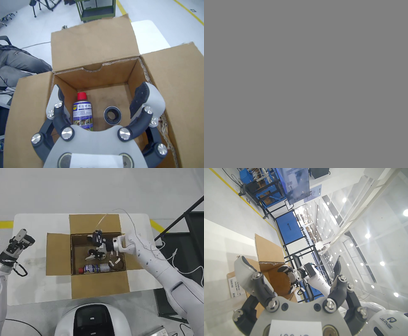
Compare the depth of the box at pixel (268, 251) and the surface at (300, 241); which is closer to the camera?
(A) the surface at (300, 241)
(B) the box at pixel (268, 251)
-> (B)
What distance is the surface at (260, 247) from the camera at?
(A) 103.4 centimeters
(B) 33.2 centimeters
(C) 182.5 centimeters
(D) 58.5 centimeters
-> (B)
How far is the surface at (263, 284) from me, looking through this camera?
(A) 11.6 centimeters
(B) 7.4 centimeters
-> (B)
Taking depth into account, what's the distance between the box at pixel (268, 251) and the surface at (263, 284)?
(A) 71.9 centimeters
(B) 34.1 centimeters
-> (B)
distance camera the surface at (221, 264)
(A) 62.4 centimeters
(B) 29.4 centimeters
(C) 13.8 centimeters
(D) 6.5 centimeters
-> (B)
10 centimeters — is the surface at (307, 307) closer than that to the camera?
(A) Yes
(B) No
-> (A)
